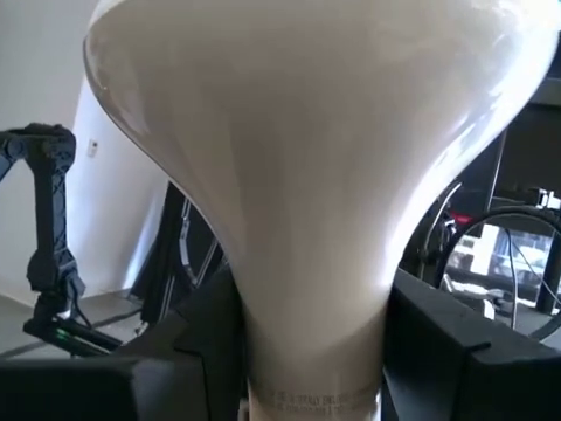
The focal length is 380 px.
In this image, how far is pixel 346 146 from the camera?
0.216ft

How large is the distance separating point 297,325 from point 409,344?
0.02 m

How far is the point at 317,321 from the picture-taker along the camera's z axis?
0.252 ft

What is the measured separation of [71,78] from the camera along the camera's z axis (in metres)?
2.33

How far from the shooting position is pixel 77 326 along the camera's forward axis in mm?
722

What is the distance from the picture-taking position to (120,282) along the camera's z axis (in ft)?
10.11

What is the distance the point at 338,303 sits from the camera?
77 millimetres

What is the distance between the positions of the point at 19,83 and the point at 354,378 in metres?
3.06

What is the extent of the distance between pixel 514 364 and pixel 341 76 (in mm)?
47

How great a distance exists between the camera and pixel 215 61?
6.1 cm

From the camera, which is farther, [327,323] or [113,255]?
[113,255]

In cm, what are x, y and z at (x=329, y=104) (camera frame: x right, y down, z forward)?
(0.8, -1.7, 6.3)

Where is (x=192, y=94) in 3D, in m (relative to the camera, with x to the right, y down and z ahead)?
(-0.015, -0.020, 0.065)

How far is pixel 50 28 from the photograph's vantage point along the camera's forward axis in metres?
2.35

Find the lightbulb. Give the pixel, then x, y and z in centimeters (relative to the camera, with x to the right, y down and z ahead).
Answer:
[316, 176], at (0.6, -0.6, 6.8)

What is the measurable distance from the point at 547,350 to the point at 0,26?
3303 millimetres

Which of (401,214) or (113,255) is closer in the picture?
(401,214)

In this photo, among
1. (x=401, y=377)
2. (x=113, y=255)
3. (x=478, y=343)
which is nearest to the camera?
(x=478, y=343)
